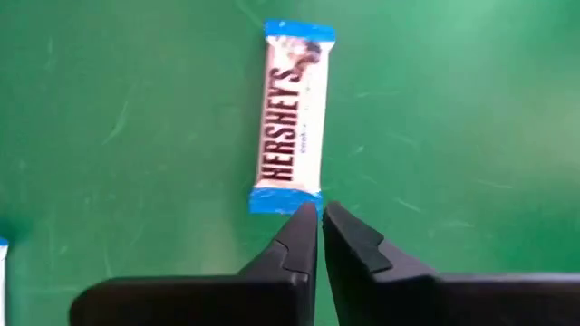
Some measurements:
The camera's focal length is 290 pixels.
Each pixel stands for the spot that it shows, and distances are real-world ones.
Next, the distance between point (335, 36) and point (431, 109).

approximately 6.2 cm

What is the depth value of point (53, 95)?

approximately 12.6 cm

How far away from the viewer does point (335, 36) sit?

approximately 14.4 cm

Where along the depth axis is point (142, 263), counting from the camera?

approximately 13.1 cm

how far away is point (55, 87) from the camera in this shot

approximately 12.6 cm

Between point (55, 87) and point (53, 95), how far is it?

approximately 0.4 cm

Looking at this photo, what's the depth of point (350, 185)?

approximately 14.5 cm

